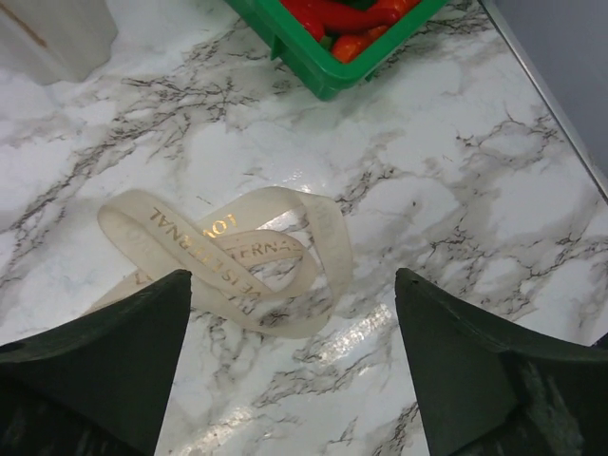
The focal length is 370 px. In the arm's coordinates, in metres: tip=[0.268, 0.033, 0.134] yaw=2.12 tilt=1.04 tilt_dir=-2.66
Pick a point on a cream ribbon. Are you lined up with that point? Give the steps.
Cream ribbon: pixel (153, 237)
Going straight down, the gripper lands at: (278, 284)
Offset right in the picture ≈ -0.087 m
Offset up in the picture ≈ 0.034 m
Picture right, in the arm's axes = (cos(yaw), sin(yaw)) = (cos(2.12), sin(2.12)) = (-0.522, 0.853)
Picture up, in the arm's axes = (-sin(yaw), cos(yaw)) = (-0.853, -0.522)
Move = offset right · picture right + offset up · picture up = -0.087 · (-0.522, 0.853) + 0.034 · (-0.853, -0.522) = (0.016, -0.092) m
Goal = tip + move = (0.268, 0.033) + (0.016, -0.092) = (0.284, -0.059) m
Length of the move = √(0.016² + (-0.092)²) = 0.093 m
Lined up (within 0.02 m)? 0.093 ≥ 0.02, so no
